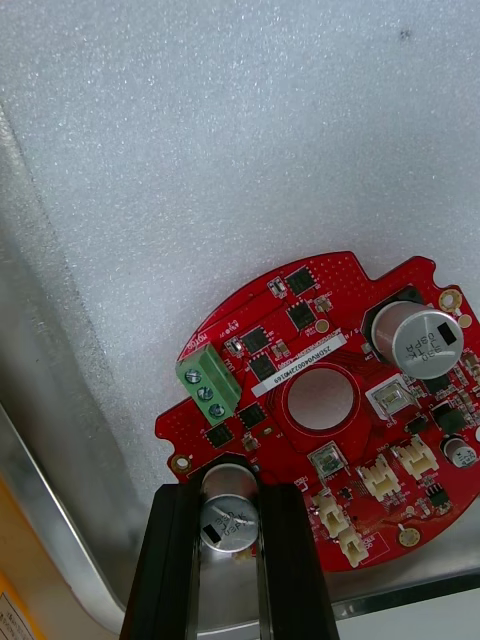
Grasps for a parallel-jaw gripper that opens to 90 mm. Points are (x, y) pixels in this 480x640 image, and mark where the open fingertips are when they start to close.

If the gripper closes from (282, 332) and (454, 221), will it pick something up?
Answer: No

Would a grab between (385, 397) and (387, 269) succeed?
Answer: Yes

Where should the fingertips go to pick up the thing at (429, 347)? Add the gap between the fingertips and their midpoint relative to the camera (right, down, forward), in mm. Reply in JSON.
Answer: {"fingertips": [[369, 398], [442, 268]], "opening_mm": 40, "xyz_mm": [48, 7, 106]}

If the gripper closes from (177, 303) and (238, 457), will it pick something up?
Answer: Yes

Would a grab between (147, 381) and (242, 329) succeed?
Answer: No

